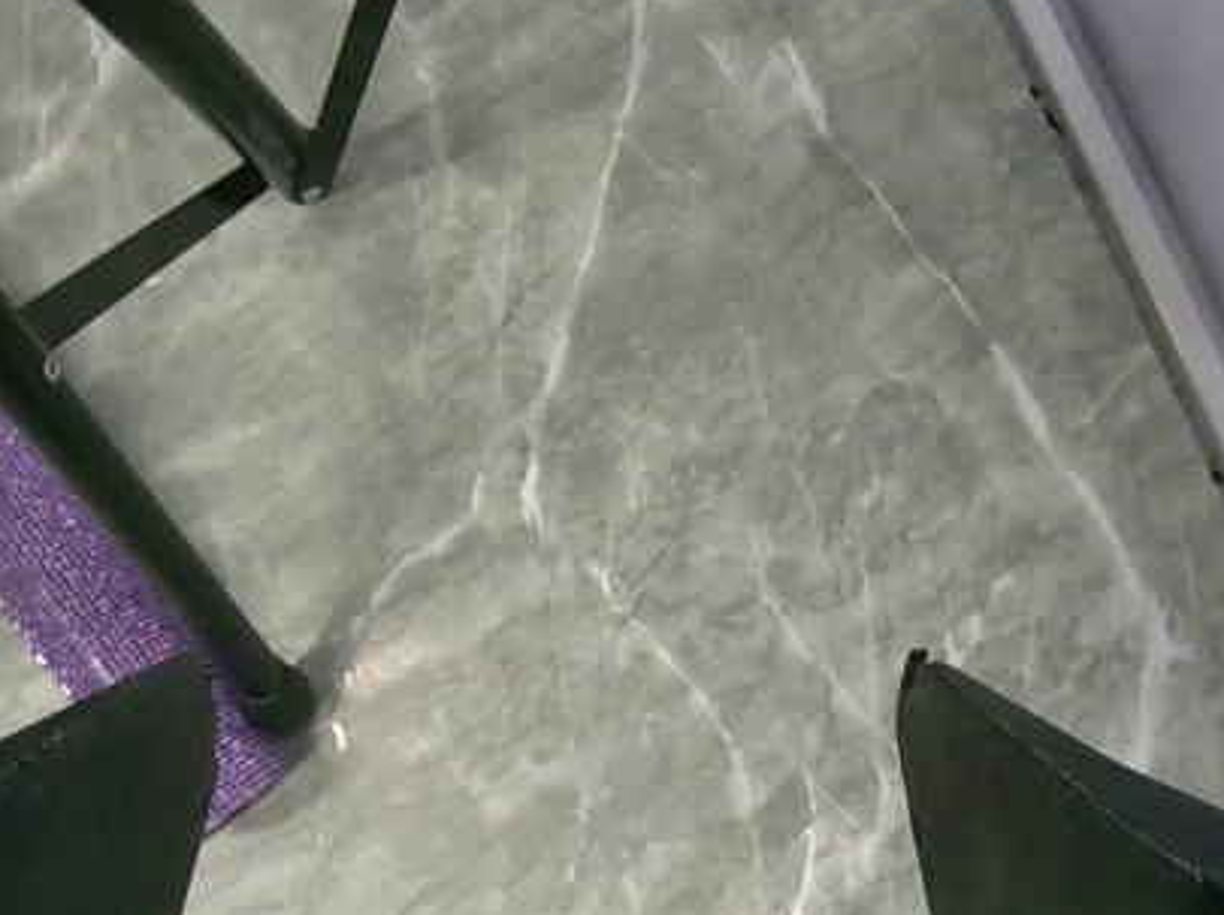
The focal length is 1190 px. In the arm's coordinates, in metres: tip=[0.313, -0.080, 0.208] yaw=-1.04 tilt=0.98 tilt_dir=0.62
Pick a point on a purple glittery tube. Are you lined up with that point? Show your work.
Purple glittery tube: at (95, 620)
Going straight down, the gripper lands at: (677, 668)
Gap right in the image ≈ -0.158 m
Gap up in the image ≈ 0.014 m
Image right, in the arm's axes = (cos(yaw), sin(yaw)) = (cos(-1.04), sin(-1.04)) = (0.506, -0.862)
Image up, in the arm's axes = (-sin(yaw), cos(yaw)) = (0.862, 0.506)
Move = gap right × image right + gap up × image up = -0.158 × (0.506, -0.862) + 0.014 × (0.862, 0.506) = (-0.068, 0.143) m
Target = tip + move = (0.313, -0.080) + (-0.068, 0.143) = (0.245, 0.063) m
Distance to move = √((-0.068)² + 0.143²) = 0.158 m
Lined up (within 0.02 m)? 0.158 ≥ 0.02, so no
